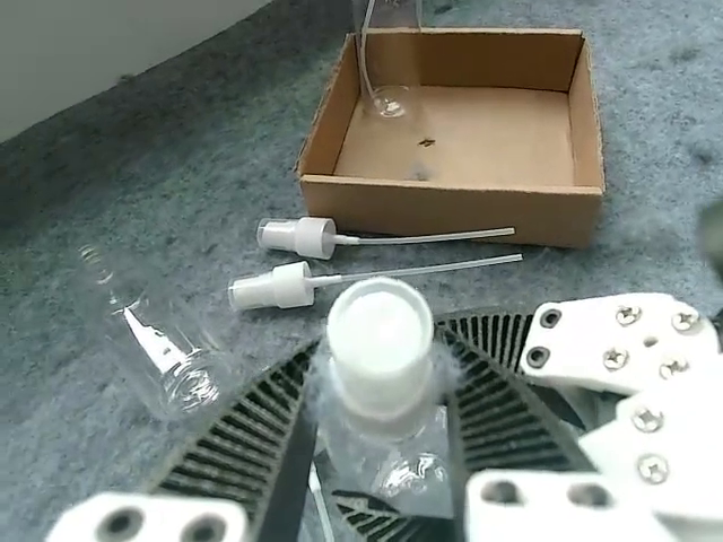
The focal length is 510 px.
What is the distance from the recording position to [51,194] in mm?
328

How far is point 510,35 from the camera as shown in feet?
1.054

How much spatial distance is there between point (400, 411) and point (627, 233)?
0.218 meters

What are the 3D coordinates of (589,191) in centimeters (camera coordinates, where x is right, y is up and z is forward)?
(10.4, 3.6, 23.3)

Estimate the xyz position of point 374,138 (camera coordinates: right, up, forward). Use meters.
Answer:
(0.009, 0.084, 0.325)

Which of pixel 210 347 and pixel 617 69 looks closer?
pixel 210 347

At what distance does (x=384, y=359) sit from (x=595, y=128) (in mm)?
231

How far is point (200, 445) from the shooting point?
0.093 m

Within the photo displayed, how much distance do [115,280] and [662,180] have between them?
1.016 feet

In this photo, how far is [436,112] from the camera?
0.333 meters

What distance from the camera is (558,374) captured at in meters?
0.118

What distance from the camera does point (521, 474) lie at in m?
0.079

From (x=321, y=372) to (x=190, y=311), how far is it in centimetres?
17.7

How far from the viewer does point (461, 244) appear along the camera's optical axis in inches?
10.78

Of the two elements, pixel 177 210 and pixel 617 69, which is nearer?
pixel 177 210

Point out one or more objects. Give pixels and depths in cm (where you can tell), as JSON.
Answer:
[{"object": "clear plastic bottle", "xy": [390, 459]}, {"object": "shallow open cardboard box", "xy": [453, 209], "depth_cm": 25.7}]

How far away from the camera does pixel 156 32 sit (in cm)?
40.7

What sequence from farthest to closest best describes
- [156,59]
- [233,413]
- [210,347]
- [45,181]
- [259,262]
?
[156,59], [45,181], [259,262], [210,347], [233,413]
